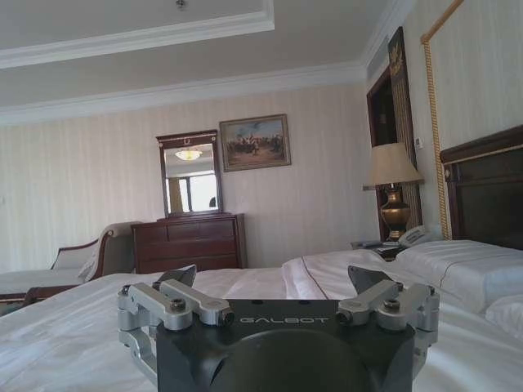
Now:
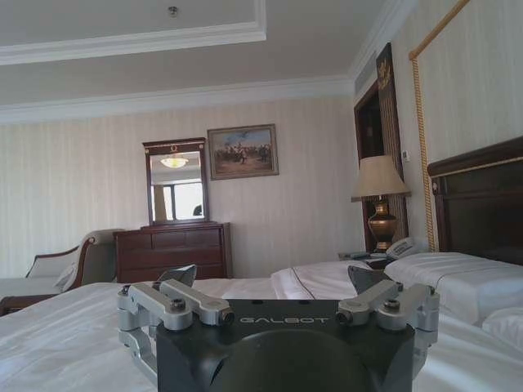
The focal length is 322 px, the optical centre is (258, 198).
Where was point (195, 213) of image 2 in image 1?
[211, 204]
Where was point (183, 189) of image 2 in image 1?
[198, 180]
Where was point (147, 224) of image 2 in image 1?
[163, 216]
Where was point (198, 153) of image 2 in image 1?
[210, 145]
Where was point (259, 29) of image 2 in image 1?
[267, 19]
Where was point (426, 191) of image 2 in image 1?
[440, 178]
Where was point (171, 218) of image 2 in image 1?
[187, 210]
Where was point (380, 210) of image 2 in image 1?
[392, 198]
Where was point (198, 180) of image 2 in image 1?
[212, 172]
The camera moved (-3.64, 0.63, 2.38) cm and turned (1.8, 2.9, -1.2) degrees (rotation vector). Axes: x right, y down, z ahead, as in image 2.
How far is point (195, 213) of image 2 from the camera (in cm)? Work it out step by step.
Same point in image 1: (211, 204)
Lens distortion: small
With the camera's turn undone = (211, 204) rotated by (-1.8, -2.9, 1.2) degrees = (194, 213)
Disparity in x = 194 − 195 = -1 px, too small to triangulate
Depth by eye ≈ 359.0 cm
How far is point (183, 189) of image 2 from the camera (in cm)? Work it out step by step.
Same point in image 1: (198, 180)
Lens distortion: small
With the camera's turn undone = (198, 180) rotated by (-1.8, -2.9, 1.2) degrees = (181, 189)
Disparity in x = 181 − 183 = -2 px, too small to triangulate
Depth by eye ≈ 360.0 cm
